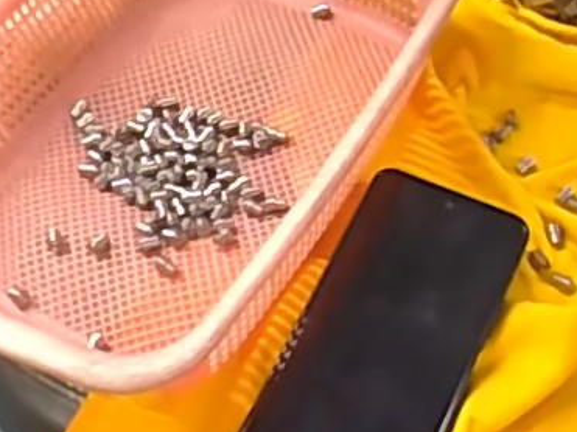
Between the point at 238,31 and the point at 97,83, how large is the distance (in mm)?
85

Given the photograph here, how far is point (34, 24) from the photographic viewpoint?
476 mm

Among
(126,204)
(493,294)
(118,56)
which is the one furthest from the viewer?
(118,56)

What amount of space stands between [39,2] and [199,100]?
0.099 meters

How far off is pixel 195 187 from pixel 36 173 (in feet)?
0.289

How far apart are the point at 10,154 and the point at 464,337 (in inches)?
10.25

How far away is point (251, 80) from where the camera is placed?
1.619ft

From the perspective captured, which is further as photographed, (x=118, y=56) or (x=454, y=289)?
(x=118, y=56)

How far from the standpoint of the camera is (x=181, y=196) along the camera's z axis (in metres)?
0.447

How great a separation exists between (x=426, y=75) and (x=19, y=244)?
0.746 ft

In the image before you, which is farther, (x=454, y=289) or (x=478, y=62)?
(x=478, y=62)

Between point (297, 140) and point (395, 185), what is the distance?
7.6cm

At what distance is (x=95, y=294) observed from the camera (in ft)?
1.378

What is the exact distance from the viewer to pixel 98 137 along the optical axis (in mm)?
480

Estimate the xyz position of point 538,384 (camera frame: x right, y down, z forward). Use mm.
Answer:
(104, 70, 366)

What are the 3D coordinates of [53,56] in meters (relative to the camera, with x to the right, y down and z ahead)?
(-0.130, -0.089, 0.494)

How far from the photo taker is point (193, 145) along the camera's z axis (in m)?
0.469

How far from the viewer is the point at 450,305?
38.7cm

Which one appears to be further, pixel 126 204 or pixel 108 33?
pixel 108 33

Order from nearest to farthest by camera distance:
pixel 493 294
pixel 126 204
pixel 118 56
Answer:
pixel 493 294, pixel 126 204, pixel 118 56

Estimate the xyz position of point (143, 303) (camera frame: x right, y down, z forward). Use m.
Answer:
(-0.067, 0.041, 0.413)

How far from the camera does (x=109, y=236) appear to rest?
1.418 ft

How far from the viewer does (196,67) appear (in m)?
0.502
